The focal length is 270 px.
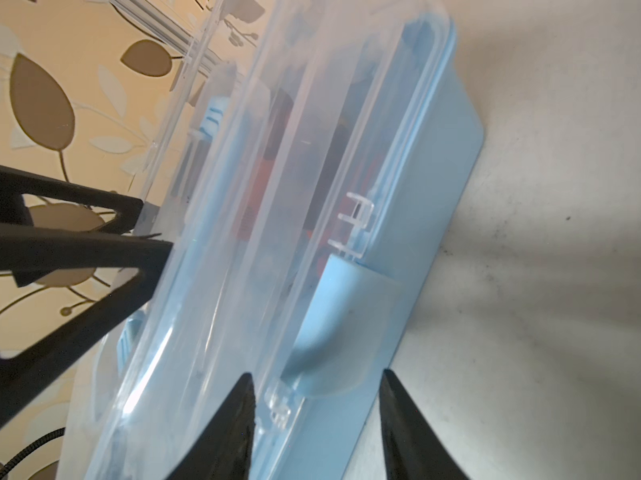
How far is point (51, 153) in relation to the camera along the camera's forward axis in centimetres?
47.6

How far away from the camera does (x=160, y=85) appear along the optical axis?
0.584 metres

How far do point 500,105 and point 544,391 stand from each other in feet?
0.428

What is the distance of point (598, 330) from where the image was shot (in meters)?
0.107

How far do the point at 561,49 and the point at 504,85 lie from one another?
0.96 inches

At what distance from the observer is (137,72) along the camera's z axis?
1.812ft

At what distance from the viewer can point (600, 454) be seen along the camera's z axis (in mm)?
98

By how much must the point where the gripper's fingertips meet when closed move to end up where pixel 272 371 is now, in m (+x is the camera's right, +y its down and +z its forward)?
(-0.014, -0.002, 0.010)

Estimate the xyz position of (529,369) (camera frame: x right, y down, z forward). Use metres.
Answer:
(0.086, 0.050, 0.117)

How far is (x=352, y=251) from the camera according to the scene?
0.106m

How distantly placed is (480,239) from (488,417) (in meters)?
0.075

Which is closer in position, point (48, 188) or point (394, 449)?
point (394, 449)

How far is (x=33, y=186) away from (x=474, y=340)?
0.853 feet

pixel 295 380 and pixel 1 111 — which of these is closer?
pixel 295 380

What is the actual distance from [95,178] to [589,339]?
28.23 inches

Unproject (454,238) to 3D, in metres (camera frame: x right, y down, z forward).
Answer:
(0.072, -0.001, 0.151)

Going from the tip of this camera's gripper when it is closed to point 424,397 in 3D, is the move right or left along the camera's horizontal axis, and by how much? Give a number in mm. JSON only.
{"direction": "right", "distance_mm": 57}

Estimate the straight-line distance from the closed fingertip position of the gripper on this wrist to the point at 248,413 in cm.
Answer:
2.1

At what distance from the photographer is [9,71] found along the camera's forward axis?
1.407 feet

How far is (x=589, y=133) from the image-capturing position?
12.2 cm

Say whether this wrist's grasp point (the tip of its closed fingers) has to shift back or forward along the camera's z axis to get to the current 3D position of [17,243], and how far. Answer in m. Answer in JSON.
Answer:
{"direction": "back", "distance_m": 0.019}

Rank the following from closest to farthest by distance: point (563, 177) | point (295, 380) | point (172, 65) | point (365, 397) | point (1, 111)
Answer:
point (295, 380) → point (563, 177) → point (365, 397) → point (1, 111) → point (172, 65)

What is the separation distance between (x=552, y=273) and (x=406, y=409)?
0.090 m

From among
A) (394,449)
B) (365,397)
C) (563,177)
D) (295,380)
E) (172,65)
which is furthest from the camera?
(172,65)

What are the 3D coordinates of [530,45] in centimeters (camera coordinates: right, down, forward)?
(11.1, -9.7, 14.9)

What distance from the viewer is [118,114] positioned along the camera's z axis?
0.539 metres

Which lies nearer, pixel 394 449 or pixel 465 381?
pixel 394 449
